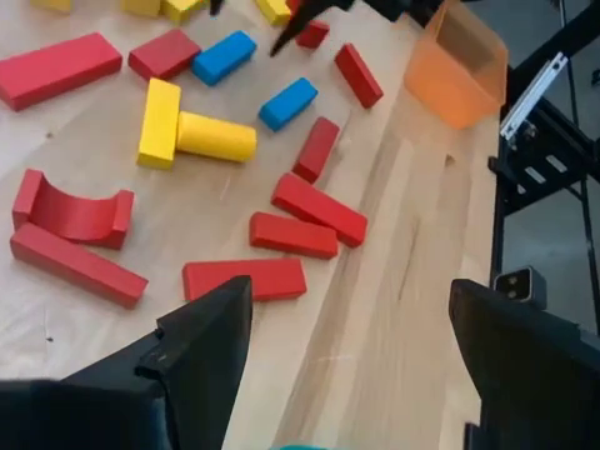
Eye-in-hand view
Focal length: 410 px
### Of pixel [28, 355] and pixel [116, 136], which is a longer way from the camera?
pixel [116, 136]

### Is pixel [491, 243] nearer than 230 mm to the camera or not? Write 1 for yes and 0 for no.
0

### Compute the depth of pixel [299, 195] in camera coordinates. (Unit: mm)
~353 mm

### Along the viewing direction, how far away is pixel [271, 310]? (Unit: mm)
~309 mm

